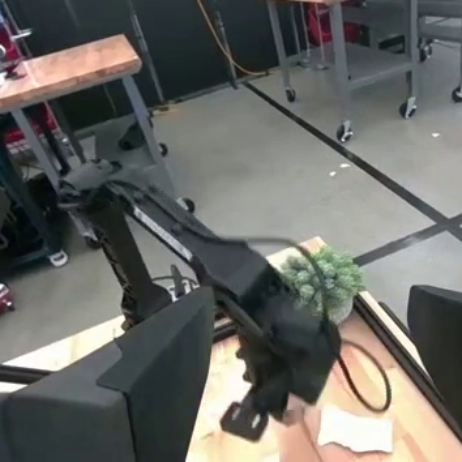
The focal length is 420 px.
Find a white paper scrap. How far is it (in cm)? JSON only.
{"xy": [363, 433], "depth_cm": 62.0}
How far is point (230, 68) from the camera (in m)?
4.846
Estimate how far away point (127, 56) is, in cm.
226.4
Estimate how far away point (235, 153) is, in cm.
342.4
